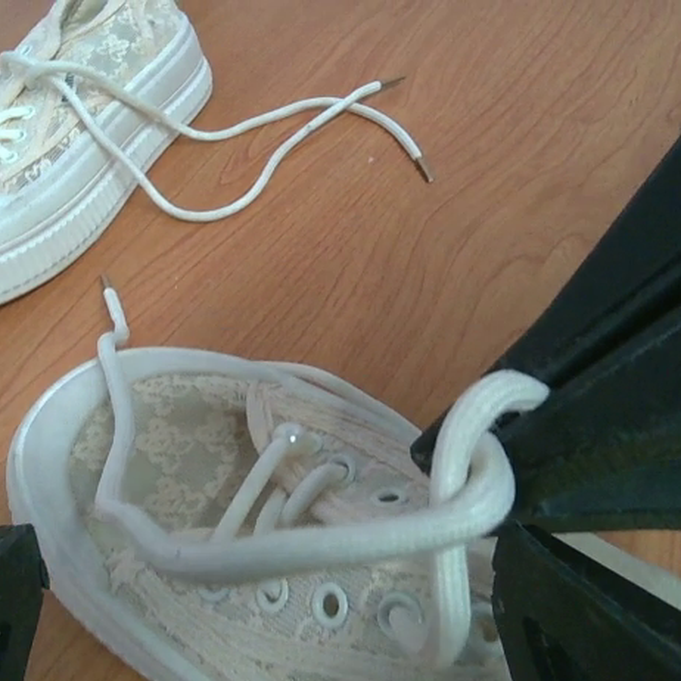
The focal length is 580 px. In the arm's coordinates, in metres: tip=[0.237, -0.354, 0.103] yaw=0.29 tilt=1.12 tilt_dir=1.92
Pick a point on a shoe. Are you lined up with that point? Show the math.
Shoe: pixel (18, 184)
Going straight down, the gripper lands at: (289, 626)
Gap right in the picture ≈ -0.119 m
Gap up in the picture ≈ 0.193 m
Picture right, in the arm's axes = (cos(yaw), sin(yaw)) = (cos(0.29), sin(0.29)) = (0.958, 0.286)
Picture up, in the arm's axes = (-sin(yaw), cos(yaw)) = (-0.286, 0.958)
Move = gap right · picture right + gap up · picture up = -0.119 · (0.958, 0.286) + 0.193 · (-0.286, 0.958) = (-0.169, 0.151) m
Goal = tip + move = (0.237, -0.354) + (-0.169, 0.151) = (0.068, -0.203) m
Length of the move = √((-0.169)² + 0.151²) = 0.227 m
Lined up (within 0.02 m)? 0.227 ≥ 0.02, so no
